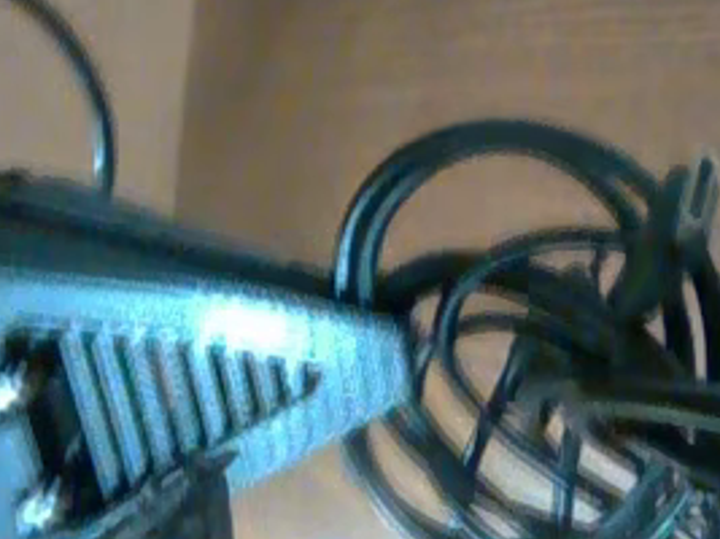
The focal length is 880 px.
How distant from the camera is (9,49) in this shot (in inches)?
31.05

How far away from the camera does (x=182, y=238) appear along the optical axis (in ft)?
0.529

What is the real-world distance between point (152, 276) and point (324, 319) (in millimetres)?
28

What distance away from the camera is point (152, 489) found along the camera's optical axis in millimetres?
155

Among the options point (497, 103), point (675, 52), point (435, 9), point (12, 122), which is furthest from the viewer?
point (12, 122)

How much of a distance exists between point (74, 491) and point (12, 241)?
1.65 inches

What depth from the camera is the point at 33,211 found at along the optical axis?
16.2cm

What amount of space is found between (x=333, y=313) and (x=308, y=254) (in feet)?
1.569

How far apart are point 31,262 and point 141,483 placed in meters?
0.041

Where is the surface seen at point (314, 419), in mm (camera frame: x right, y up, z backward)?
(-7, -25, -152)

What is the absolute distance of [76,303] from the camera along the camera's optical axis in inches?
5.60

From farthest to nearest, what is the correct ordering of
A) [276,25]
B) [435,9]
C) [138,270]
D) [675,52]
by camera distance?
[276,25], [435,9], [675,52], [138,270]

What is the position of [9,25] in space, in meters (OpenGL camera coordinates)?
(-0.300, 0.213, -0.785)

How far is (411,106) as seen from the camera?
0.517 meters

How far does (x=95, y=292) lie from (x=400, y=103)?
40.3 cm

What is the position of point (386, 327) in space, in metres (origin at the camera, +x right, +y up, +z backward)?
(0.005, -0.009, -0.146)

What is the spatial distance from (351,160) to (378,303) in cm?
43.5

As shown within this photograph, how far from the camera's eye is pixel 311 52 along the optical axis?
2.074 feet

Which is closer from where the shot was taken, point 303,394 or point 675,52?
point 303,394

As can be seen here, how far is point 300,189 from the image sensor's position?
2.099ft

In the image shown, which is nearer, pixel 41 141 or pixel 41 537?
pixel 41 537

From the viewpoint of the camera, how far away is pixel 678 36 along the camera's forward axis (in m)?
0.342
